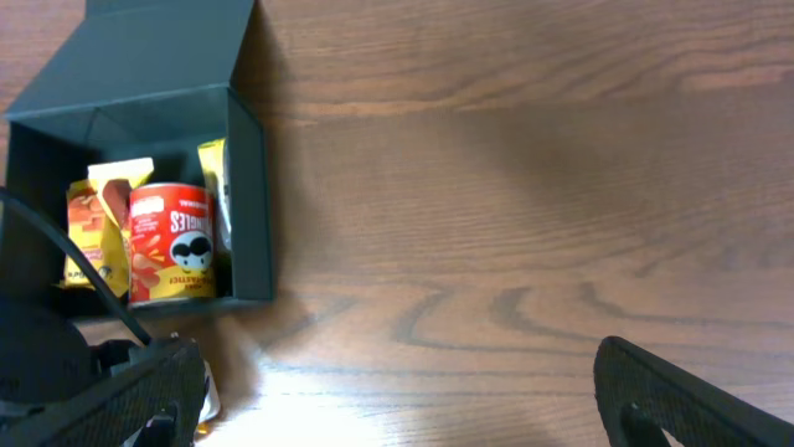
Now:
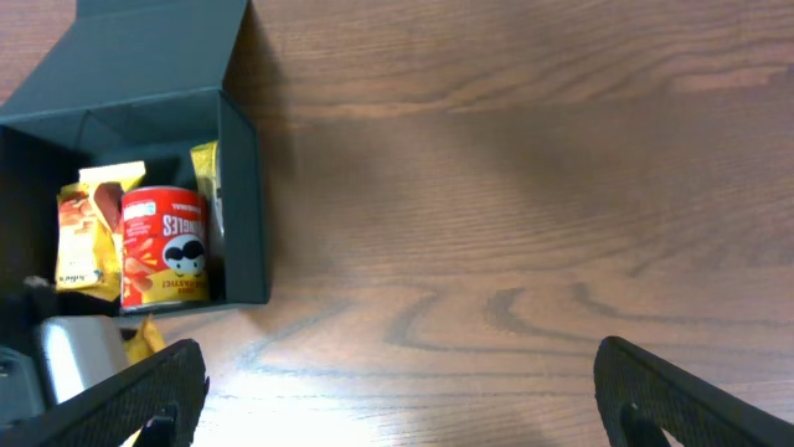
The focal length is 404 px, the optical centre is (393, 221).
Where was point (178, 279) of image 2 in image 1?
[185, 276]
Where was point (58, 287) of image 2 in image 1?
[67, 283]
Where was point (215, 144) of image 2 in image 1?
[222, 141]
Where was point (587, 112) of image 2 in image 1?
[595, 110]
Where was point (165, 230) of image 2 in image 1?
[173, 226]
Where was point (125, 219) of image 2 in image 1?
[133, 215]
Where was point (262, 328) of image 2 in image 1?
[268, 325]
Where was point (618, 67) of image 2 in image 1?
[627, 65]
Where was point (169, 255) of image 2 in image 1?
[176, 251]
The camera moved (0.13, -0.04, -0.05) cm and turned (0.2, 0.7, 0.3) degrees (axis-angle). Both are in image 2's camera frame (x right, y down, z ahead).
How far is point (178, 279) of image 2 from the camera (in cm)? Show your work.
In image 1: (185, 276)
Lens distortion: small
Without the rotation = (185, 276) rotated by (-0.2, -0.7, -0.3) degrees = (179, 279)
Parallax in x = 179 − 178 = 1 px, too small to triangulate
Depth ≈ 32.6 cm
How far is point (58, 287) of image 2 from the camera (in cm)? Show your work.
In image 1: (67, 283)
Lens distortion: small
Without the rotation = (67, 283) rotated by (-0.2, -0.7, -0.3) degrees = (59, 287)
Parallax in x = 59 − 58 = 1 px, too small to triangulate
Depth ≈ 35.2 cm
